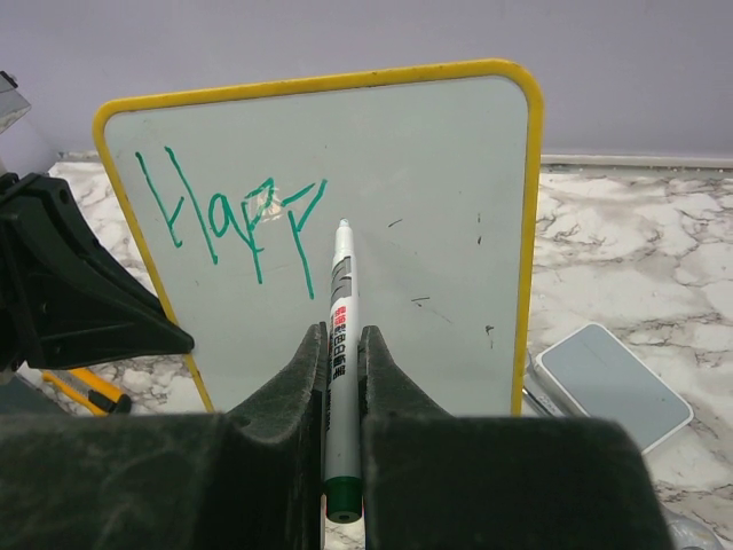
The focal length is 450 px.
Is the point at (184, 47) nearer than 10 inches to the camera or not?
No
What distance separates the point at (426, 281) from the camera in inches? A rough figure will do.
9
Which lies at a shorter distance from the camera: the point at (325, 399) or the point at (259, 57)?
point at (325, 399)
